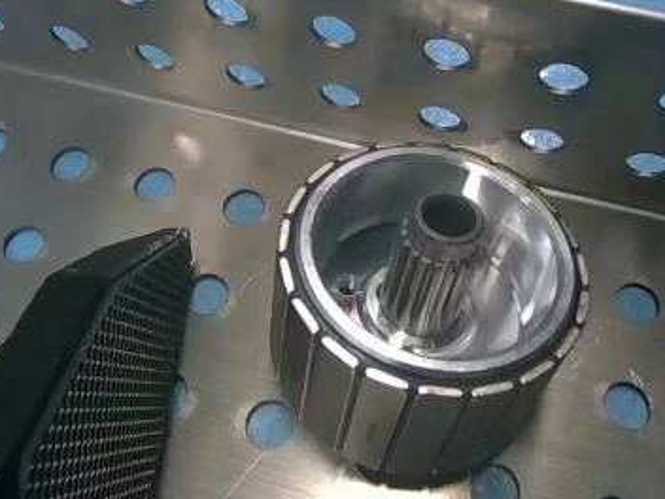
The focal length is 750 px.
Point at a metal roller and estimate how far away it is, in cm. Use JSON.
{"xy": [431, 280], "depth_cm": 8.1}
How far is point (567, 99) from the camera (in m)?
0.098
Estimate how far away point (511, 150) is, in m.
0.110
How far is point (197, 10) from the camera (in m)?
0.105
